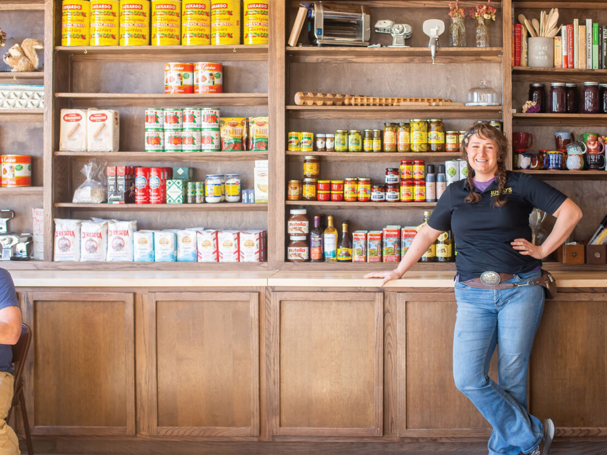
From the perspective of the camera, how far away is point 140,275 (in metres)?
3.77

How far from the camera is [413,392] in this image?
353 cm

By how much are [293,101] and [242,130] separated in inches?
14.9

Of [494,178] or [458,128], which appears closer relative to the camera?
[494,178]

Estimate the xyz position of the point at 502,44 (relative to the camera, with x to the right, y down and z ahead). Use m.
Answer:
(1.17, -1.08, 3.97)

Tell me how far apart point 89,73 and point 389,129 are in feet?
6.14

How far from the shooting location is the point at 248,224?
14.0 ft

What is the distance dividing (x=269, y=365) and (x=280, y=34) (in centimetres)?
182

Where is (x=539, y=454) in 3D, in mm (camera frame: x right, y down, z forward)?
(1110, 1070, 3147)

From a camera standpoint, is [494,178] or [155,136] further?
[155,136]

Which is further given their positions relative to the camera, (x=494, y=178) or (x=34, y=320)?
(x=34, y=320)

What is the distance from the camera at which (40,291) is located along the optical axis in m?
3.71

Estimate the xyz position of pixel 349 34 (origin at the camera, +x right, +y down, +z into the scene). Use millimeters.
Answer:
(260, -1094, 3885)

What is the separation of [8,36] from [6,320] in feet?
7.08

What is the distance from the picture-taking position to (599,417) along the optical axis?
3455 mm

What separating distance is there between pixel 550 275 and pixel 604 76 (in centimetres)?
145

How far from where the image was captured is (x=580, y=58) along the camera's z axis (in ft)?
12.5

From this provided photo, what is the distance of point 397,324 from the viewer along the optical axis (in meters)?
3.52

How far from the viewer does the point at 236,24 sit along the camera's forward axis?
3959mm

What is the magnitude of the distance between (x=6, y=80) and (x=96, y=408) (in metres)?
2.06

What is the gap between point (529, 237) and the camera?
321 centimetres
